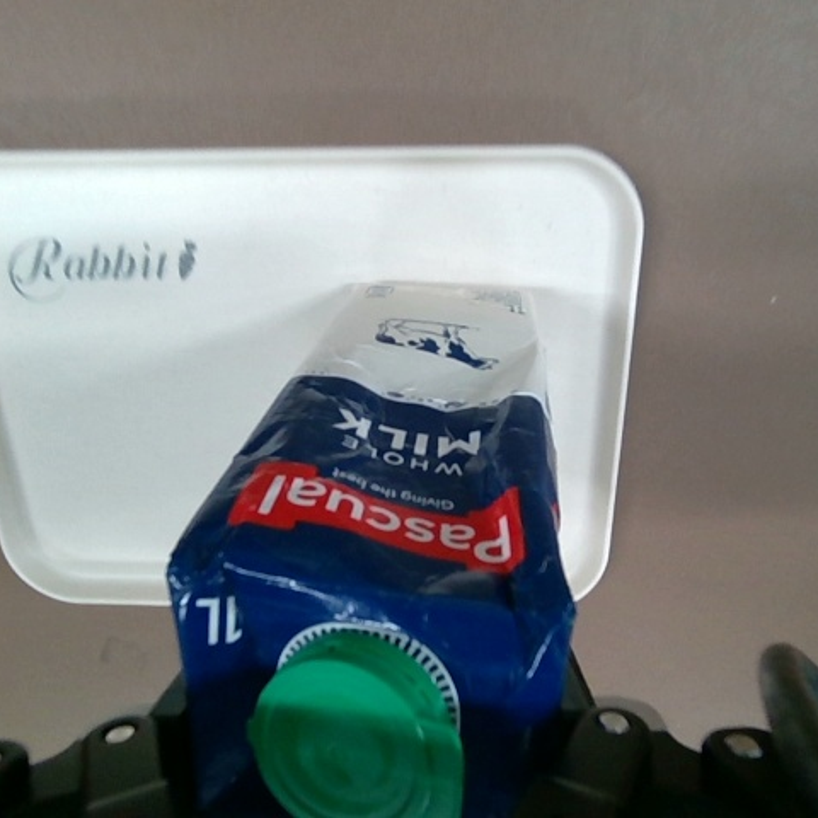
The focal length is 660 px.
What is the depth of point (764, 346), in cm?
29.4
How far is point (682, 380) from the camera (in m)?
0.301
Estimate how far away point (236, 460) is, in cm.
13.7
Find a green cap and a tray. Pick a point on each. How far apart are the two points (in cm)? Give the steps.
Green cap: at (358, 735), depth ~ 10.2 cm
Tray: at (135, 392), depth ~ 30.8 cm
Offset across the image ~ 13.9 cm
Depth offset = 30.8 - 10.2 = 20.6 cm
Straight-line distance = sqrt(offset across the image**2 + depth offset**2) = sqrt(13.9**2 + 20.6**2) = 24.9 cm
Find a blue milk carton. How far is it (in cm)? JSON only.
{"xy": [391, 563], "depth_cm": 11.1}
